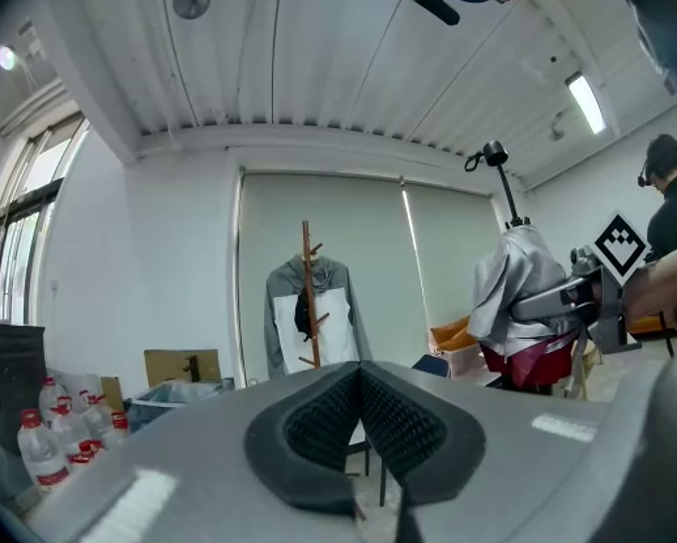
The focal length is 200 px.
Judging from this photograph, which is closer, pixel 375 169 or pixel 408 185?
pixel 375 169

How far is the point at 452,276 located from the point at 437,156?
59.45 inches

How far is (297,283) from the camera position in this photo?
1.095m

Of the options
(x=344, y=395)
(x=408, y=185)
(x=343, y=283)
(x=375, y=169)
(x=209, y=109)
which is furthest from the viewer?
(x=408, y=185)

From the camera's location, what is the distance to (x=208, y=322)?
1.248m

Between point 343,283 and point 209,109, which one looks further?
point 209,109

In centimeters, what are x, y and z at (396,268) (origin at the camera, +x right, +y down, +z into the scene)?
(57.2, -2.4, 188.6)

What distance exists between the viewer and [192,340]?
3.922 ft

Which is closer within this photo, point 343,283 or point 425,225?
point 343,283

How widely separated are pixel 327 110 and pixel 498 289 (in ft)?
6.616

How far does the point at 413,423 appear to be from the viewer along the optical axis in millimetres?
63

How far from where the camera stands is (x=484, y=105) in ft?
4.276

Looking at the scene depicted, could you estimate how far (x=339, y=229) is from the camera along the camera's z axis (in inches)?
72.24

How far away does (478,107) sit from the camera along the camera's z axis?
135.2 cm

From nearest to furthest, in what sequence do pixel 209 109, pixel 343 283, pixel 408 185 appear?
pixel 343 283 → pixel 209 109 → pixel 408 185

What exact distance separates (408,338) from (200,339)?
5.630 ft

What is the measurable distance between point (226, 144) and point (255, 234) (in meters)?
0.906

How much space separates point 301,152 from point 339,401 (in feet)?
6.794

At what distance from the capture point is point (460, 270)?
2.081 meters

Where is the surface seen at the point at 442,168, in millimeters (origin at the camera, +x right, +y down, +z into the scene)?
(1309, -1329, 2126)

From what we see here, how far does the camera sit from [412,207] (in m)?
2.117

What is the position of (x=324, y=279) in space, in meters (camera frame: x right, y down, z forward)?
(-0.076, 0.043, 1.078)

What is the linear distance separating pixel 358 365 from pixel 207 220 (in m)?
1.707
